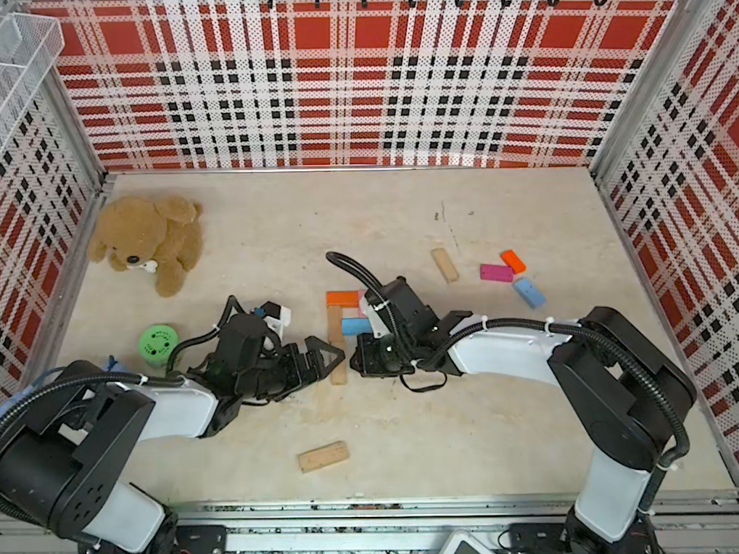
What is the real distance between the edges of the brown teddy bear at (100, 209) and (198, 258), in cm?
22.3
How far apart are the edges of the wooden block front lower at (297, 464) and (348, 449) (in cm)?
8.3
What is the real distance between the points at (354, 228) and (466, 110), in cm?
36.0
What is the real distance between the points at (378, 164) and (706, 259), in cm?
67.4
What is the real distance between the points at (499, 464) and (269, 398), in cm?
37.6
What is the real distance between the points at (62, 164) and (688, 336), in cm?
129.0
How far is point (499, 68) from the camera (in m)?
1.077
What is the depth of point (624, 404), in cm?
48.2
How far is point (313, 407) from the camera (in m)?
0.888
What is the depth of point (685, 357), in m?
0.989
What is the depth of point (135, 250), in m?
0.909
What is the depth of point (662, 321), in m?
1.046
